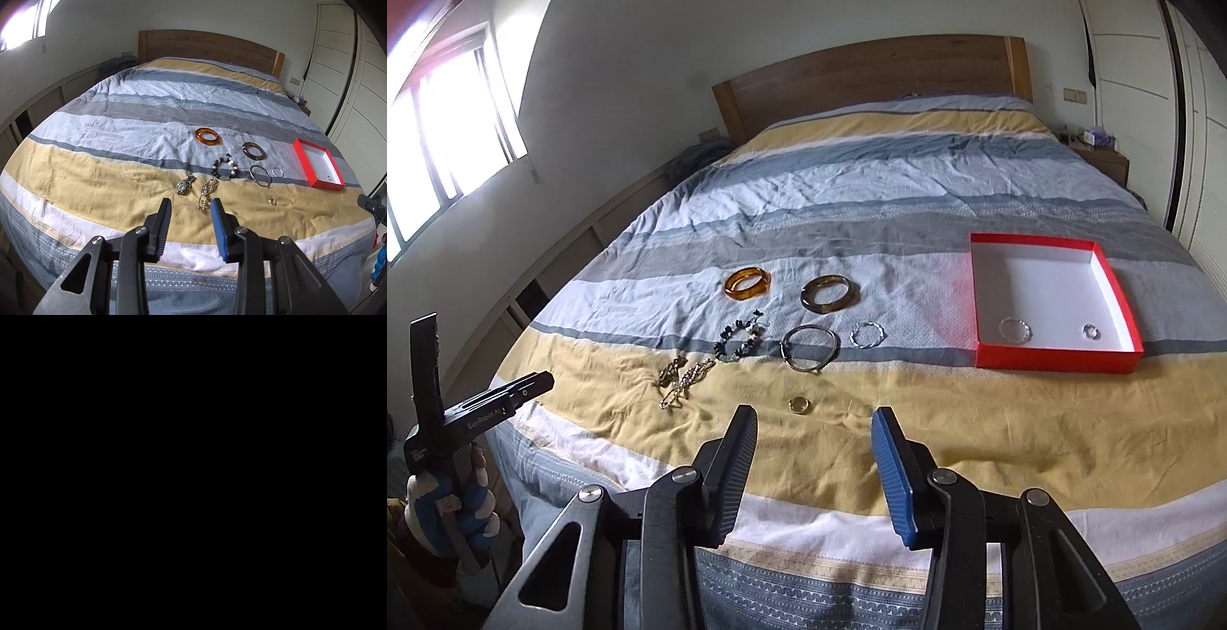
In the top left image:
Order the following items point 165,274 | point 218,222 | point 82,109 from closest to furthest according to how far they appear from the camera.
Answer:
point 218,222, point 165,274, point 82,109

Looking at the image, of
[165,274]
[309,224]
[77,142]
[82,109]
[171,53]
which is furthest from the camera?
[171,53]

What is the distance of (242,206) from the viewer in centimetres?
28.6

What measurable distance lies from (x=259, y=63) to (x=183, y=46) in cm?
97.5

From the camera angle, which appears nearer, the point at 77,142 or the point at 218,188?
the point at 218,188

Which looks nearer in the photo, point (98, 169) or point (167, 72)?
point (98, 169)

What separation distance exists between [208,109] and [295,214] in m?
0.517

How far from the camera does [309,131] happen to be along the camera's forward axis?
0.666 m

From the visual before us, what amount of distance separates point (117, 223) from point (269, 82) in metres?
1.731

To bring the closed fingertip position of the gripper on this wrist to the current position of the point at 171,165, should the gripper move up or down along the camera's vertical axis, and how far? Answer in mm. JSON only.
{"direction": "up", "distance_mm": 29}

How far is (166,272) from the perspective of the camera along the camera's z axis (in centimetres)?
17.5

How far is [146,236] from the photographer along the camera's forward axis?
73mm

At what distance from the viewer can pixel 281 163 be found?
413 millimetres

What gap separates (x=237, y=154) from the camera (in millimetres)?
408

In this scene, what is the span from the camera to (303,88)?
5.044 ft

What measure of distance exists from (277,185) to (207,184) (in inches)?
7.87

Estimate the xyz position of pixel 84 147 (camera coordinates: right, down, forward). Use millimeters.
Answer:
(-308, -44, 347)

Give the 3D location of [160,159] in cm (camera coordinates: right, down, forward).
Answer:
(-7.6, -1.0, 36.1)

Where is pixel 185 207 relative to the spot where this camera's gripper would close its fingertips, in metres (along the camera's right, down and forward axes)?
(-0.011, 0.049, 0.145)

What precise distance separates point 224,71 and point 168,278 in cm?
155.0

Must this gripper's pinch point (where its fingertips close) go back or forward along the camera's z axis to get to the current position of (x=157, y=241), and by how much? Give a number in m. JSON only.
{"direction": "back", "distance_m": 0.060}

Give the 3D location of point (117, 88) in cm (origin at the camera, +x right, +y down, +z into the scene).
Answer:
(-45.4, -45.5, 74.0)

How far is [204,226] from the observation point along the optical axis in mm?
250

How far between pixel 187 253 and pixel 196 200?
4.36 inches

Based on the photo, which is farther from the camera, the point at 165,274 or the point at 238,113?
the point at 238,113

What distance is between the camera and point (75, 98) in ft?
1.853

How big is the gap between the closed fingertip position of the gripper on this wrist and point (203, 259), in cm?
14.8
